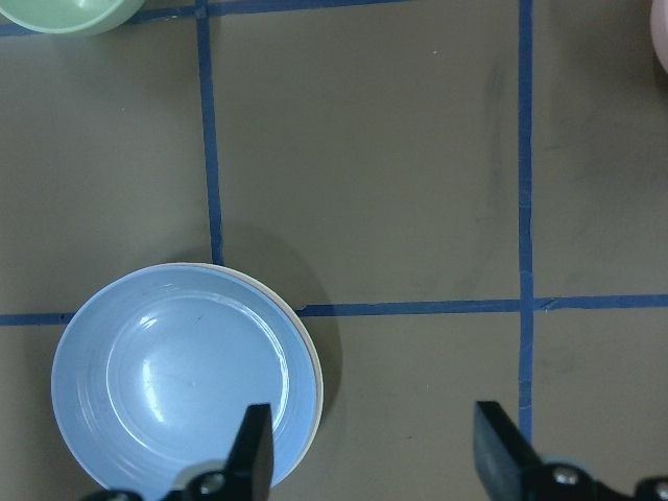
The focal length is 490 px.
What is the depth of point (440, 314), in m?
0.386
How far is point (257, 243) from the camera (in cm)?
39.3
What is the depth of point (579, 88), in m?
0.359
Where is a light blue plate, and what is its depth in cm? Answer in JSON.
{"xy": [165, 355], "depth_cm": 40.2}
